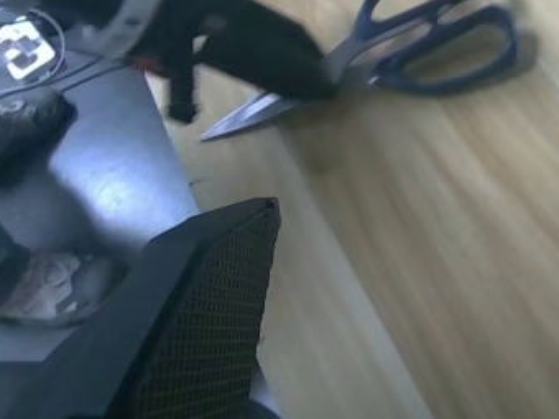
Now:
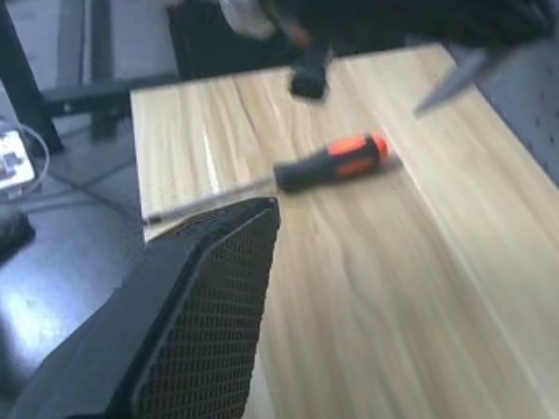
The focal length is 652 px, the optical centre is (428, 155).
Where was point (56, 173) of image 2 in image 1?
[75, 47]
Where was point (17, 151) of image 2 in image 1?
[29, 34]
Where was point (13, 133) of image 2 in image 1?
[21, 18]
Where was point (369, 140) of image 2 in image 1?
out of view
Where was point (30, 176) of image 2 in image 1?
[52, 56]
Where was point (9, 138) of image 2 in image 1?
[18, 24]
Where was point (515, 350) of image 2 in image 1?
[552, 74]
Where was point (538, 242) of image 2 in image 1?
out of view
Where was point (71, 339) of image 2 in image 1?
on the gripper
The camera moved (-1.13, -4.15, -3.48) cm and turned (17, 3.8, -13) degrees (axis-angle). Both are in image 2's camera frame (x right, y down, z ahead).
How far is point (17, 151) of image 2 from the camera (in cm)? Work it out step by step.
Match in image 1: (29, 34)
Lens distortion: too large to triangulate
Depth ≈ 132.1 cm
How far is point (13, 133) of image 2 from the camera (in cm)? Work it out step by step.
Match in image 1: (21, 18)
Lens distortion: too large to triangulate
Depth ≈ 135.4 cm
